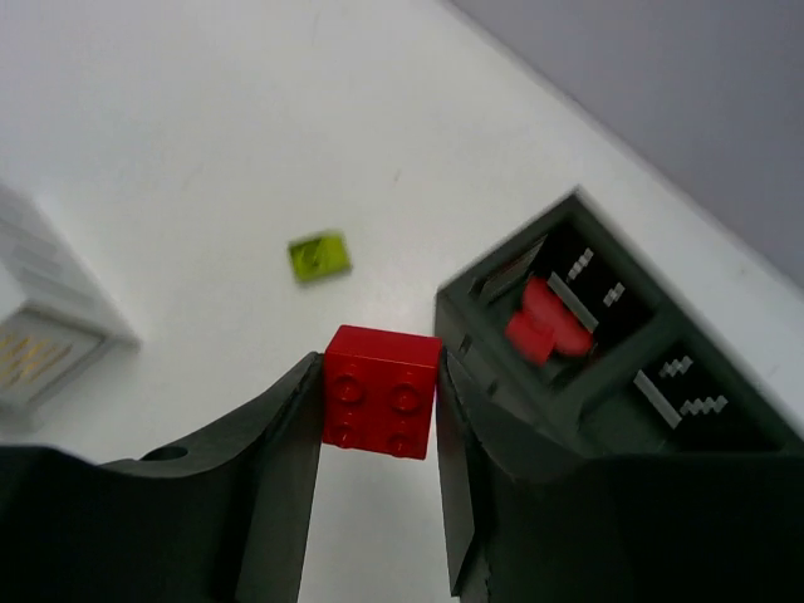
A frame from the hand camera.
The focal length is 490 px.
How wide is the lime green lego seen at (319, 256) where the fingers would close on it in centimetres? 4.7 centimeters
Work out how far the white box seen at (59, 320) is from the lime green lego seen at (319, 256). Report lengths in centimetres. 19.1 centimeters
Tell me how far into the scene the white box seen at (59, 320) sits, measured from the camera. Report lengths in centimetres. 33.7 centimeters
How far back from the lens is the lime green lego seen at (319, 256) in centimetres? 41.1 centimeters
